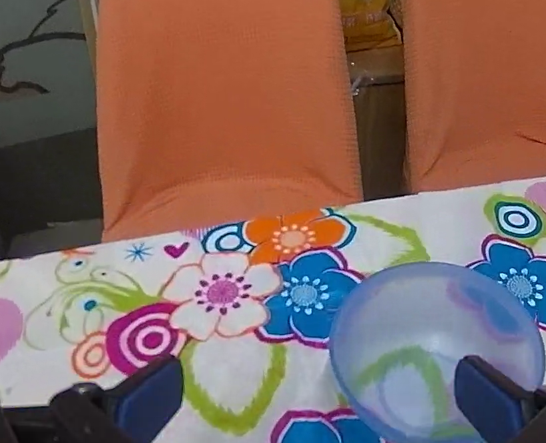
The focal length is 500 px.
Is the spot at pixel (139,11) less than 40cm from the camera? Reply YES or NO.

NO

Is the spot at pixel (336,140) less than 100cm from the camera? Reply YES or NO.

YES

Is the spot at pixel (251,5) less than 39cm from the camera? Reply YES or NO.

NO

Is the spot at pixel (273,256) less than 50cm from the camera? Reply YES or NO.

YES

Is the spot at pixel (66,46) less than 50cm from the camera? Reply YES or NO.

NO

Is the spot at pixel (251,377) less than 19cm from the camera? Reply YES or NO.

NO

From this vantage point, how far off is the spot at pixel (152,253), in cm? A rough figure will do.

32

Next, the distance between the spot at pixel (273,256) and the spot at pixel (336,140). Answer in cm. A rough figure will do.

41

